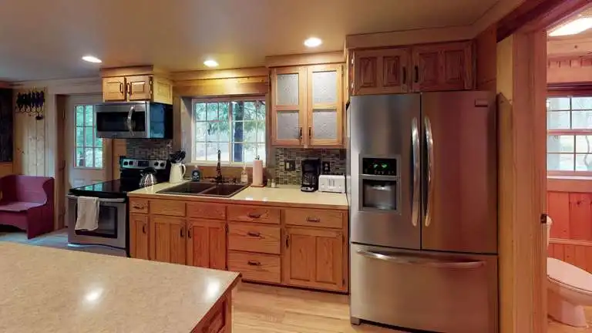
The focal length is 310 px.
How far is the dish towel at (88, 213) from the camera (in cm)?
295.1
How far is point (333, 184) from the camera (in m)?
2.96
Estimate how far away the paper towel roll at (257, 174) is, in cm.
327.5
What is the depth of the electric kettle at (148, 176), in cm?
335.5
